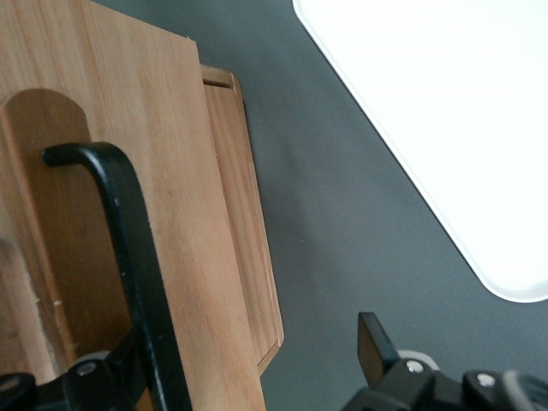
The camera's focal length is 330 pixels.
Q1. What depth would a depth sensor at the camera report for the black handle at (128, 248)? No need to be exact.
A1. 0.11 m

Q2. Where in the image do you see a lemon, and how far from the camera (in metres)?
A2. Not found

